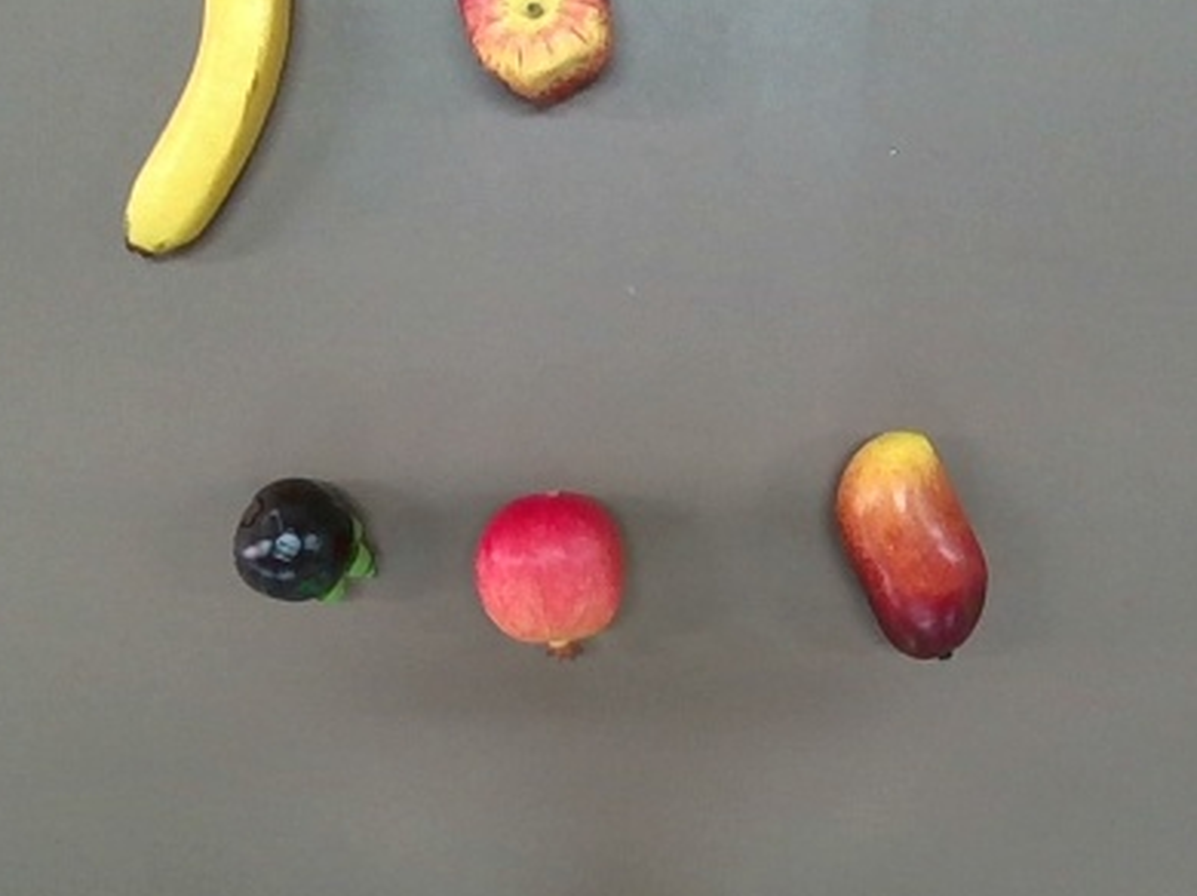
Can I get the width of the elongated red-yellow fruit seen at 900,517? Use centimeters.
6.1
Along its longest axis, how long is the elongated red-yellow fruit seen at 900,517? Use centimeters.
11.5
